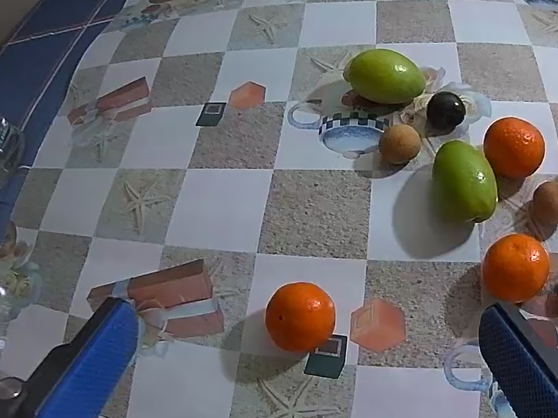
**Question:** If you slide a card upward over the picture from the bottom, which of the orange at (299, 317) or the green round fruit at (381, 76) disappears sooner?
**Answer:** the orange

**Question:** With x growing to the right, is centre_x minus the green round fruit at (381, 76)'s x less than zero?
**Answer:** yes

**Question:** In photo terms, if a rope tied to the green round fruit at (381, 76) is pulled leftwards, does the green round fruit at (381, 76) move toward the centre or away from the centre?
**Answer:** toward the centre

